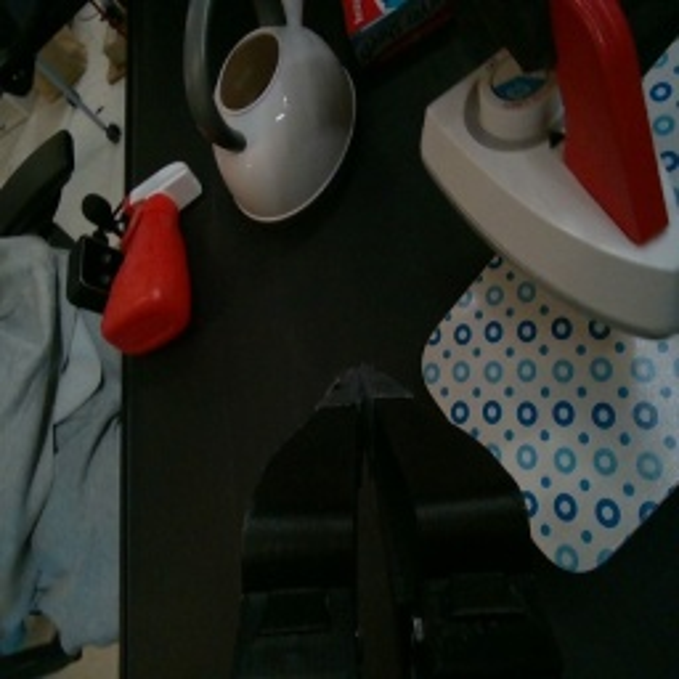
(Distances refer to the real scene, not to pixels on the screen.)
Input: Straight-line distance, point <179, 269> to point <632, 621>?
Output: 347 millimeters
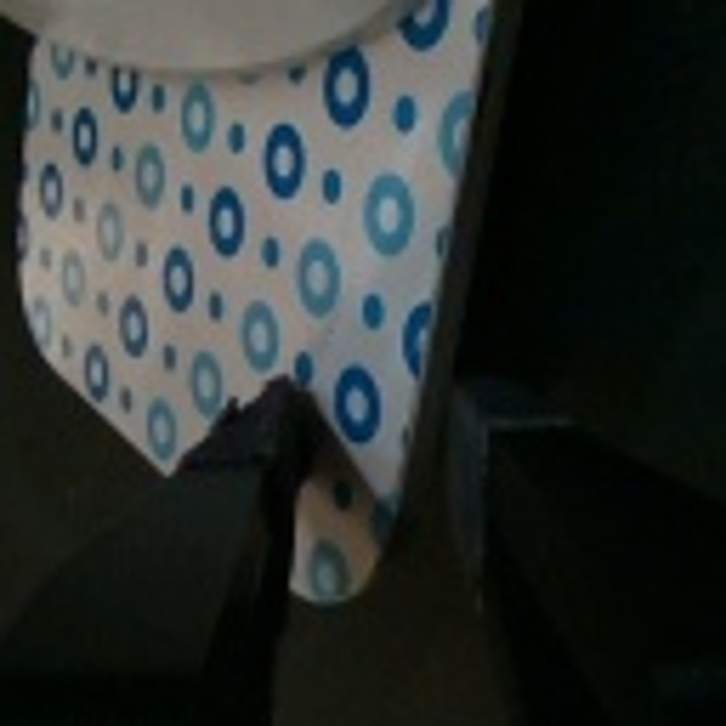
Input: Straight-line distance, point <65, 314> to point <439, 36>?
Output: 107 millimeters
